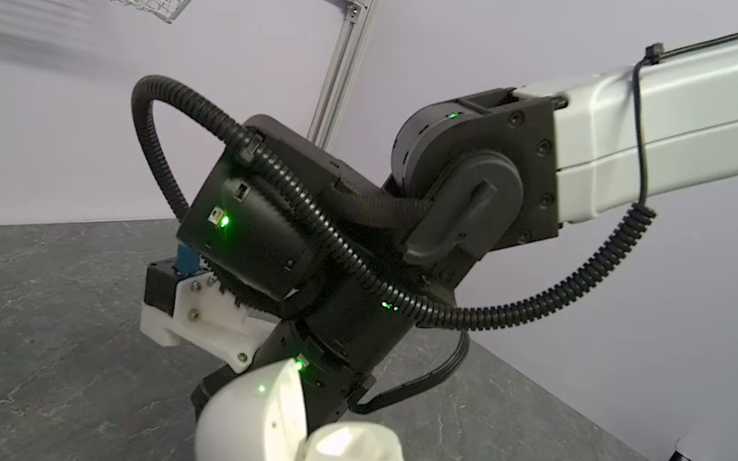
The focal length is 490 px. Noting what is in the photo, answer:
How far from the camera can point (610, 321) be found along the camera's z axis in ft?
2.396

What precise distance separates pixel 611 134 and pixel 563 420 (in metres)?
0.515

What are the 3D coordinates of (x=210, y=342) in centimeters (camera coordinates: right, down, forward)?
(-9.4, 6.3, 28.7)

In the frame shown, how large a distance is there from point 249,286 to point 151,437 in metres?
0.195

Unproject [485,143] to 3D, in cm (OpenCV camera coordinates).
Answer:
(4.9, -3.4, 21.6)

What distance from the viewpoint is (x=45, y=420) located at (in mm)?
336

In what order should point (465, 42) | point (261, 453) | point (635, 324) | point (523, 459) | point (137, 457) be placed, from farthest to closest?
1. point (465, 42)
2. point (635, 324)
3. point (523, 459)
4. point (137, 457)
5. point (261, 453)

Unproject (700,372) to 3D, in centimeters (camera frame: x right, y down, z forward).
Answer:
(44.1, 18.0, 68.2)

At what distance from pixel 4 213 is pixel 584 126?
0.609 meters

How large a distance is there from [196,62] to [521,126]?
1.935ft

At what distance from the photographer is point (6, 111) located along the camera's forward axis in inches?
20.51

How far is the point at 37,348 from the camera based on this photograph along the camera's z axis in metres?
0.390

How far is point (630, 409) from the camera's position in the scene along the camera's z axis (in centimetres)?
72.3

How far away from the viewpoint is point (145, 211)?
70.2 centimetres

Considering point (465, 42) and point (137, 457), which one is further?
point (465, 42)

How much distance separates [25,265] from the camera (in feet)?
1.577

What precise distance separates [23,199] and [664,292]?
2.709 feet

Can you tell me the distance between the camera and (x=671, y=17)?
0.681 metres

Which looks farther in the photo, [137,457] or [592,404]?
[592,404]

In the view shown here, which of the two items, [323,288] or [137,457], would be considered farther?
[137,457]

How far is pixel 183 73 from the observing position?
0.680m

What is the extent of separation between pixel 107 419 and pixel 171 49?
0.466 meters

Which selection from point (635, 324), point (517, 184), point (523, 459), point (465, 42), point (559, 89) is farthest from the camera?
point (465, 42)
